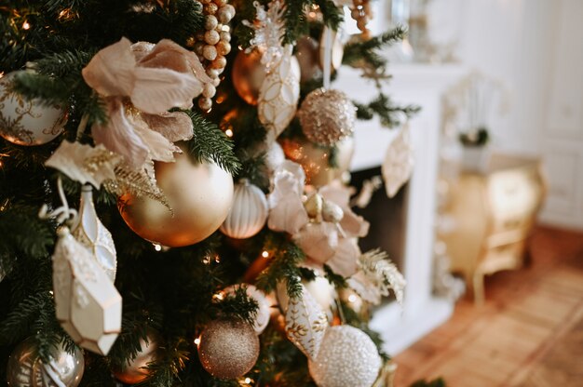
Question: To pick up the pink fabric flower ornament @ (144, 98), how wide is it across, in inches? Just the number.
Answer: 6.0

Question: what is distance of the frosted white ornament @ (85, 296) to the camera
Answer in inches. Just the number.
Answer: 37.3

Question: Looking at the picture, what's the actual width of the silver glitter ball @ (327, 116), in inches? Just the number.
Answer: 3.6

